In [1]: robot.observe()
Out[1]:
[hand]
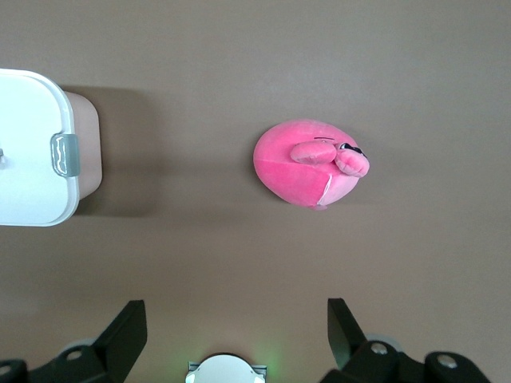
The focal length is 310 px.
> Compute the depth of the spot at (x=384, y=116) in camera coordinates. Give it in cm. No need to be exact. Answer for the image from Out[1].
The z-distance from the camera to the spot at (x=384, y=116) is 58 cm.
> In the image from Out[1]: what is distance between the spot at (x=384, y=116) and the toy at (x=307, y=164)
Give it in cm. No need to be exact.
From the spot at (x=384, y=116) to the toy at (x=307, y=164) it is 24 cm.
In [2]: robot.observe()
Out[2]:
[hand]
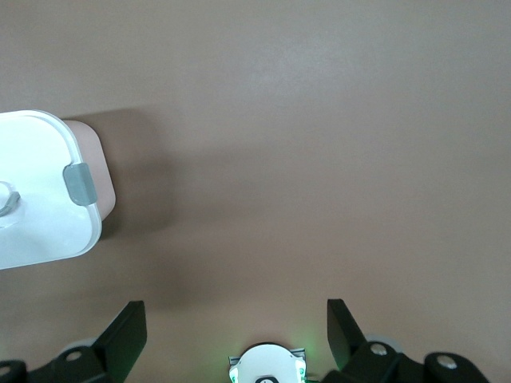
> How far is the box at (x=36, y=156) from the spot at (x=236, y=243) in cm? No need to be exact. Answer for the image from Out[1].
The actual distance between the box at (x=36, y=156) and the spot at (x=236, y=243) is close to 38 cm.
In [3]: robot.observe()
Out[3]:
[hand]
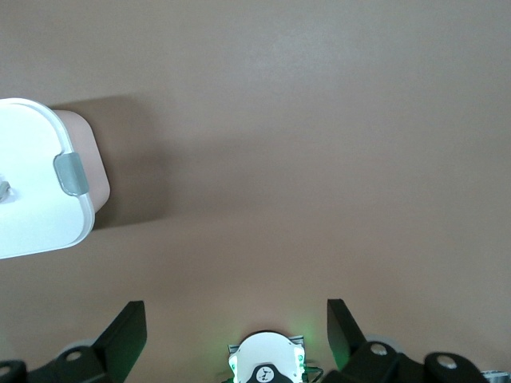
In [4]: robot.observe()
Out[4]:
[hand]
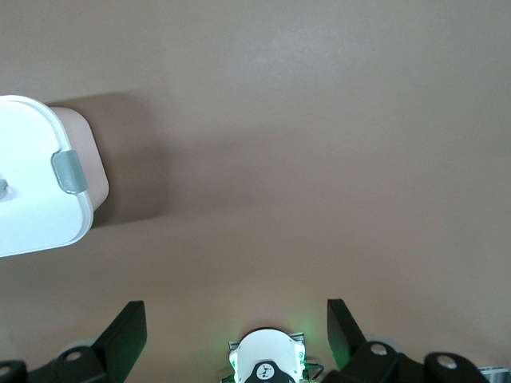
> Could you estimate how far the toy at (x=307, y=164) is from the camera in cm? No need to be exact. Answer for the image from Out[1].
The toy at (x=307, y=164) appears at a camera distance of 45 cm.
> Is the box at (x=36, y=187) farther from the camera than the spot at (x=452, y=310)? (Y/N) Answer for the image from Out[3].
N.
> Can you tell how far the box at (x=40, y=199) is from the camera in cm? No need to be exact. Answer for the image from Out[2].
The camera sees the box at (x=40, y=199) at a depth of 47 cm.
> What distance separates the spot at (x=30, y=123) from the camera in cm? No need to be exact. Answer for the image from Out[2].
The camera sees the spot at (x=30, y=123) at a depth of 44 cm.
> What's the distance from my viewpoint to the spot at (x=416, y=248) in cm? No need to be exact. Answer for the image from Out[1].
The depth at the spot at (x=416, y=248) is 64 cm.
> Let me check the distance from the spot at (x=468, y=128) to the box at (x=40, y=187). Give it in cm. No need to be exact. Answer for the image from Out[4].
The segment joining the spot at (x=468, y=128) and the box at (x=40, y=187) has a length of 76 cm.
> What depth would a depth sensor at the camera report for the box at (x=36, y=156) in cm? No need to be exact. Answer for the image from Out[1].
Measured from the camera, the box at (x=36, y=156) is 46 cm away.
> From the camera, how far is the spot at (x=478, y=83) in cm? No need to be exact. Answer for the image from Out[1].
The depth of the spot at (x=478, y=83) is 57 cm.
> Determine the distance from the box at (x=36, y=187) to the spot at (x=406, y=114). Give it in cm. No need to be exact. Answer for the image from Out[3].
The actual distance between the box at (x=36, y=187) and the spot at (x=406, y=114) is close to 65 cm.
